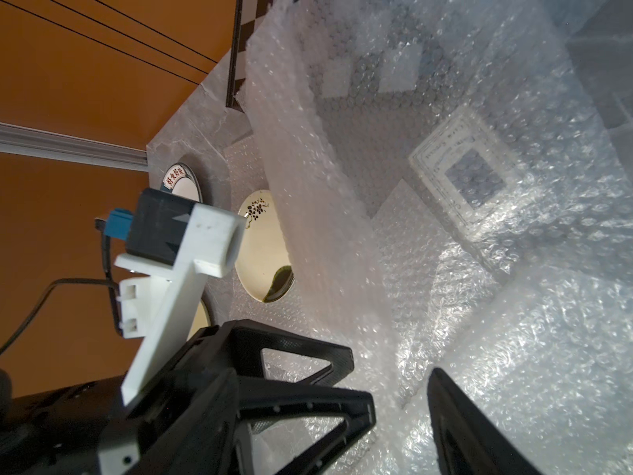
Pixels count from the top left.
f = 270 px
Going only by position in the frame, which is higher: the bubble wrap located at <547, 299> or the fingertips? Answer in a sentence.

In the frame, the bubble wrap located at <547, 299> appears higher than the fingertips.

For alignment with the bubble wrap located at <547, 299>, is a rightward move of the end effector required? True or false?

true

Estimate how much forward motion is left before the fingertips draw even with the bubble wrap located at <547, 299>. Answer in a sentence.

The gripper's remaining advance to be level with the bubble wrap located at <547, 299> is 0.101 m.

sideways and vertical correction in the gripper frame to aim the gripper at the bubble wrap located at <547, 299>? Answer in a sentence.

The sideways and vertical offset from the gripper's axis to the bubble wrap located at <547, 299> is 0.164 m right and 0.046 m down.

